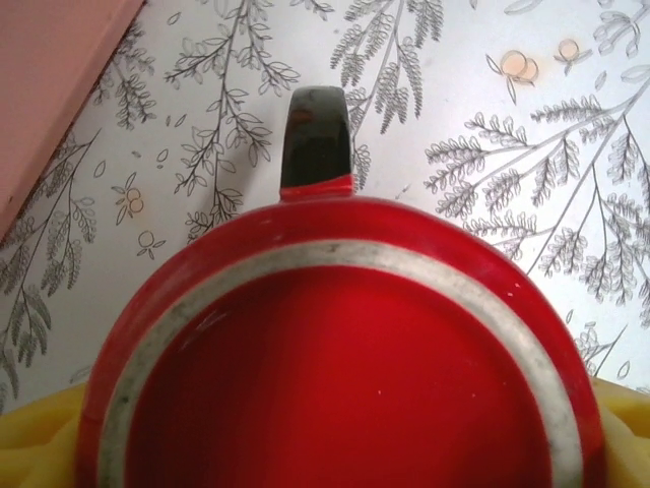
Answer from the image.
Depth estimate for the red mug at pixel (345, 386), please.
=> Approx. 61 millimeters
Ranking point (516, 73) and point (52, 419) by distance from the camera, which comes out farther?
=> Point (516, 73)
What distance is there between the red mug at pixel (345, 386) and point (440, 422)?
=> Approx. 16 millimeters
